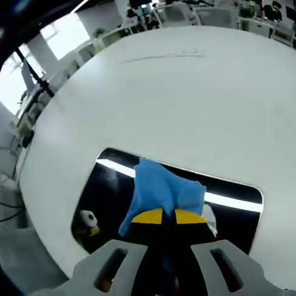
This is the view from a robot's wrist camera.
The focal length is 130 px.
Estimate the camera's range to the blue cleaning cloth at (x=158, y=188).
a: 4.4 cm b: 11.5 cm c: 7.1 cm

b

Estimate how far from the lens the white round table at (x=205, y=105) is.
a: 3.7 cm b: 39.5 cm c: 18.0 cm d: 8.2 cm

c

how much behind the point at (x=140, y=220) is the point at (x=228, y=189)
a: 0.5 cm b: 2.5 cm c: 1.2 cm

b

Does the point at (x=194, y=163) appear closer to the camera than the point at (x=114, y=81) in this picture?
a: Yes b: No

a

